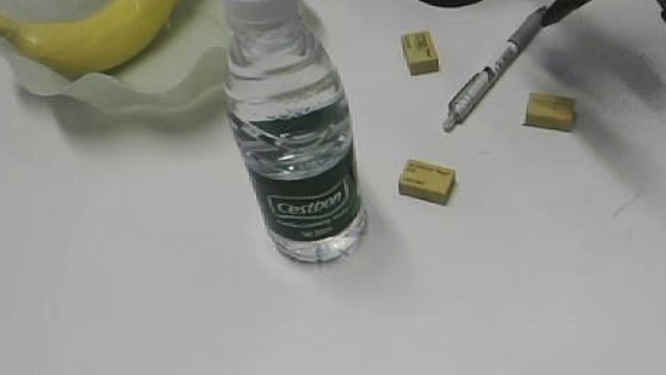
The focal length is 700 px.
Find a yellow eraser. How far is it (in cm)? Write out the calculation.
Pixel: (424, 180)
Opposite edges: (401, 175), (451, 187)
Size in the image = √((451 − 401)² + (187 − 175)²) = 51 px
Real size ≈ 3.3 cm
Distance from the camera = focal length × real size / size in the image = 700 × 3.3 / 51 = 45.3 cm
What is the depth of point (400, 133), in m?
0.474
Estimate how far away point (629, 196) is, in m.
0.441
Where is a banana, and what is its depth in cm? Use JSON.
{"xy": [98, 42], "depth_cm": 48.3}
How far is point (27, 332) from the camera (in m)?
0.390
